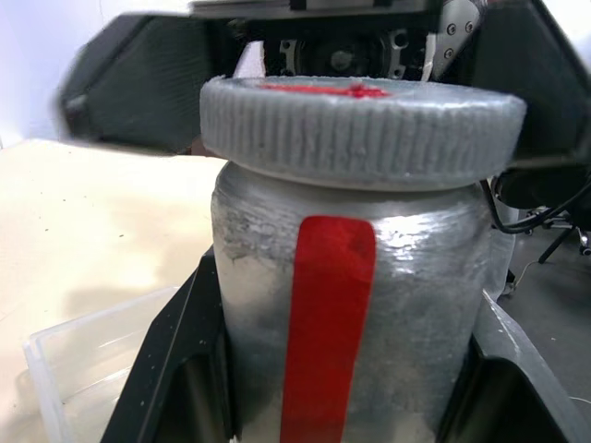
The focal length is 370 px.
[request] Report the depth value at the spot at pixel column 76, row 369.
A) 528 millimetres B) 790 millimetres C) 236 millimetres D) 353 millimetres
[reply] C
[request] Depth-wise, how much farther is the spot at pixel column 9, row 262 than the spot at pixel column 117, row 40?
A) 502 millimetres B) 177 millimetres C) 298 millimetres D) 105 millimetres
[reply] C
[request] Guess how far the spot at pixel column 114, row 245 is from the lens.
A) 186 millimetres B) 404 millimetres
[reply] B
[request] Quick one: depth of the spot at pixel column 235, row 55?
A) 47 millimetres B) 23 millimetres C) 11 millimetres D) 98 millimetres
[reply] D
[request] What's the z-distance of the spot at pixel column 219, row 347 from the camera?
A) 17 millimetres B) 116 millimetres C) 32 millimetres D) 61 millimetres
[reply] D
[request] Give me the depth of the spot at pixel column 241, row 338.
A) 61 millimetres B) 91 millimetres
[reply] A
